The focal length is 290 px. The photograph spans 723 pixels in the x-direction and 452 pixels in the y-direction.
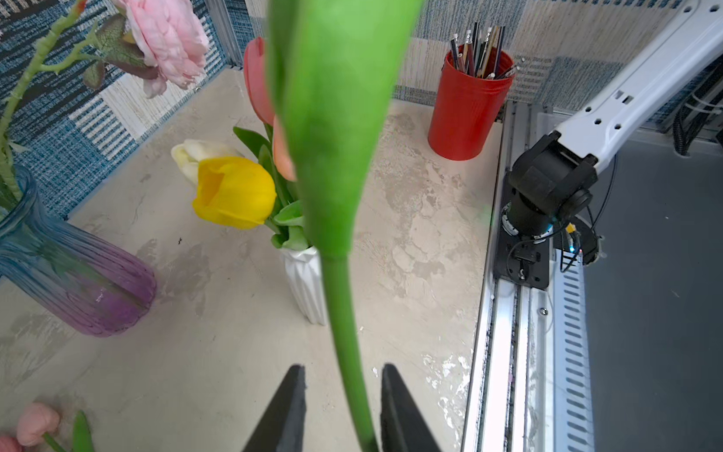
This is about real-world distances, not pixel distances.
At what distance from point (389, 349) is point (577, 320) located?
0.253 meters

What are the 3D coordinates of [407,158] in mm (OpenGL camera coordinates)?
(87, 125, -575)

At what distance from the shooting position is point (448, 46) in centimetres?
61.3

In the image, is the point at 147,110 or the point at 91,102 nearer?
the point at 91,102

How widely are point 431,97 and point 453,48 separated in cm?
23.1

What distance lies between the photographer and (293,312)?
1.367 feet

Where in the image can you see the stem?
[337, 304]

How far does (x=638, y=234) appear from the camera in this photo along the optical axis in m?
0.480

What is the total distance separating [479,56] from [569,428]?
0.494 m

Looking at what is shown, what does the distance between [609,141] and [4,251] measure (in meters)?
0.619

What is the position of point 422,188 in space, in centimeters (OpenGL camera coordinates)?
(10.8, 6.5, -53.6)

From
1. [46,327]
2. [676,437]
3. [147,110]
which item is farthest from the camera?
[147,110]

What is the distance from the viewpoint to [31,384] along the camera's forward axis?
368 millimetres

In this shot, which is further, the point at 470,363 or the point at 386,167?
the point at 386,167

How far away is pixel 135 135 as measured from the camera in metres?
0.621

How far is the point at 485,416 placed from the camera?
0.356 meters

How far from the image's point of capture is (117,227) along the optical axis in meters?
0.495

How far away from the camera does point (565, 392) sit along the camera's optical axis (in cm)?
36.8
